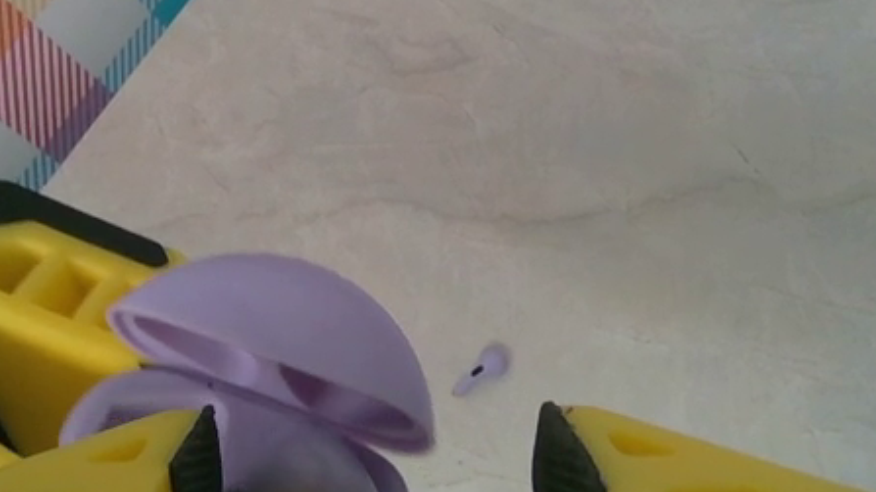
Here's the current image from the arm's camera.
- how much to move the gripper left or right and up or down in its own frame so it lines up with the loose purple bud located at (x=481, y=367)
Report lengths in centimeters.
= right by 6.0, down by 21.0
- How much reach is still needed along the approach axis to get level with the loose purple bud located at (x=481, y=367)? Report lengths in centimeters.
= 25.2
